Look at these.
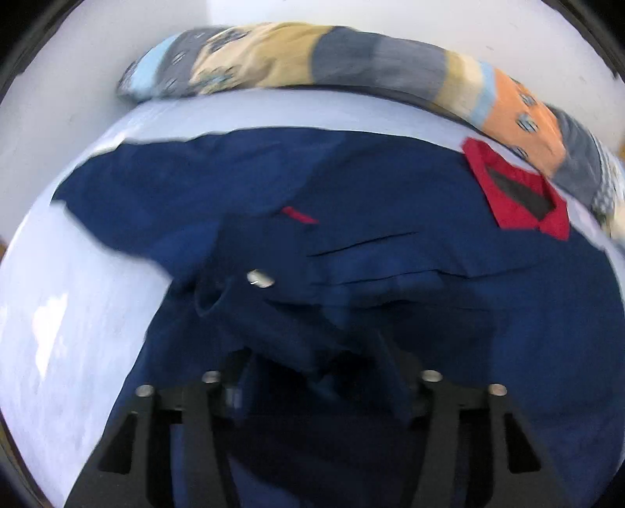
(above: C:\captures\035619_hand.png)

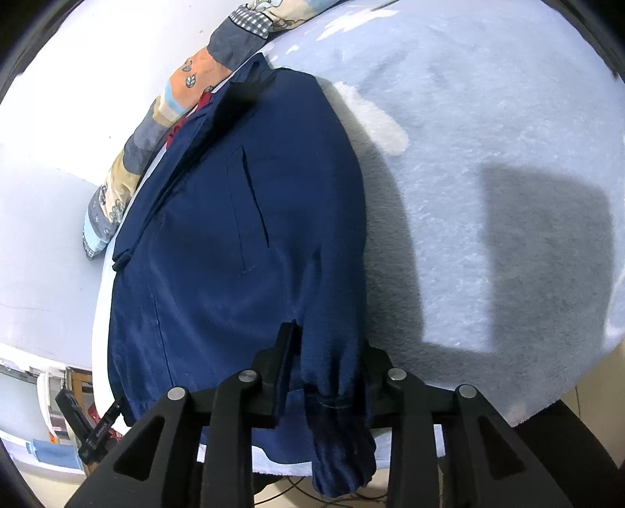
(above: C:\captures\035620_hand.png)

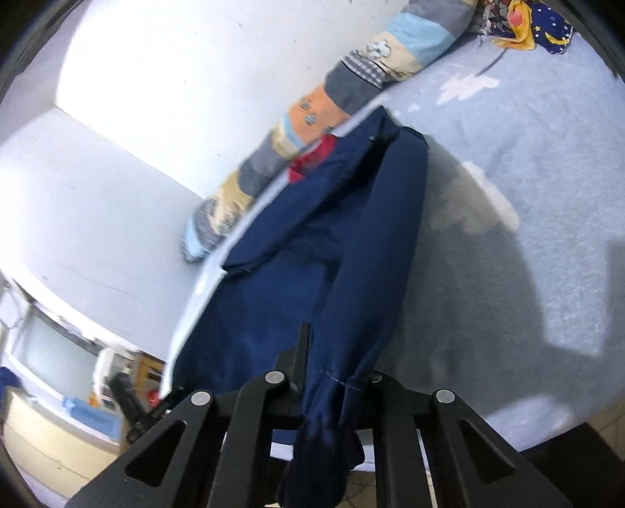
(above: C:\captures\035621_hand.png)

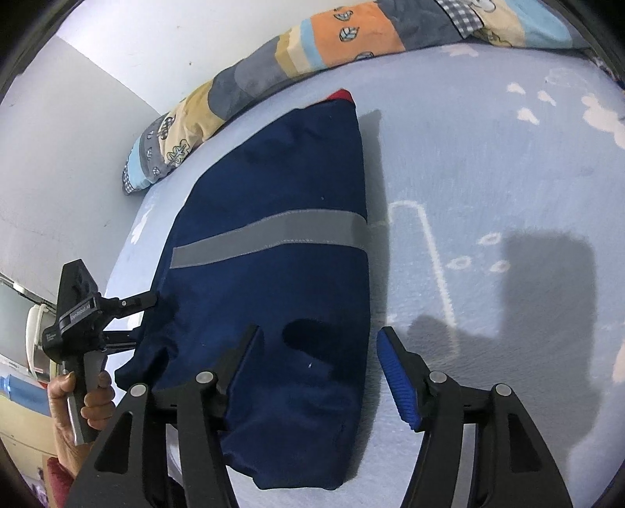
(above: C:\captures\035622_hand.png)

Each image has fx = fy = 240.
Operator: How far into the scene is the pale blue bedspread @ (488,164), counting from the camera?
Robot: From where the picture was taken, the pale blue bedspread @ (488,164) is about 6.5 inches away.
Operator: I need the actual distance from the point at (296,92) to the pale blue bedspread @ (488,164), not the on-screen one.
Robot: The estimated distance from the pale blue bedspread @ (488,164) to the point at (296,92) is 17.8 inches.
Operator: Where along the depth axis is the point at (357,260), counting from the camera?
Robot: Seen from the camera, the point at (357,260) lies at a depth of 6.2 inches.
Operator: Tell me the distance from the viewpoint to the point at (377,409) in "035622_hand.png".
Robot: The range from the camera to the point at (377,409) in "035622_hand.png" is 5.0 inches.
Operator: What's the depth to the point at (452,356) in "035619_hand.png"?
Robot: The point at (452,356) in "035619_hand.png" appears at a camera distance of 4.3 inches.
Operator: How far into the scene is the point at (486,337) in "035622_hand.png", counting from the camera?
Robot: The picture puts the point at (486,337) in "035622_hand.png" at a depth of 4.6 inches.
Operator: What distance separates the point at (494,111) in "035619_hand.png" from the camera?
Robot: Looking through the camera, the point at (494,111) in "035619_hand.png" is about 9.5 inches away.
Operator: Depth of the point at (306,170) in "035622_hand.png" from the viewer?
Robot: Measured from the camera, the point at (306,170) in "035622_hand.png" is 7.1 inches away.
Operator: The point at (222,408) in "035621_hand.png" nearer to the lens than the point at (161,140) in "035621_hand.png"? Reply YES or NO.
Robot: YES
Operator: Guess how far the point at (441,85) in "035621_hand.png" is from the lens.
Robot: The point at (441,85) in "035621_hand.png" has a depth from the camera of 12.2 inches.
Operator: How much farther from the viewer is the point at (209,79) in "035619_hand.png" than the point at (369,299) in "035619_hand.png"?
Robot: Subtracting the depth of the point at (369,299) in "035619_hand.png" from that of the point at (209,79) in "035619_hand.png" gives 10.3 inches.
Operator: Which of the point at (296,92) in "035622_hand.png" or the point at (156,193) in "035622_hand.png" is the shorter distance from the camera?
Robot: In the depth comparison of the point at (296,92) in "035622_hand.png" and the point at (156,193) in "035622_hand.png", the closer one is the point at (296,92) in "035622_hand.png".
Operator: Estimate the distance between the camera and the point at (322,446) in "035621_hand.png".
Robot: As far as I can tell, the point at (322,446) in "035621_hand.png" is 2.4 inches from the camera.
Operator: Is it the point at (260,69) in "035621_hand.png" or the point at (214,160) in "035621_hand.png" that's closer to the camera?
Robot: Weighing the point at (260,69) in "035621_hand.png" against the point at (214,160) in "035621_hand.png" for camera distance, the nearer is the point at (260,69) in "035621_hand.png".
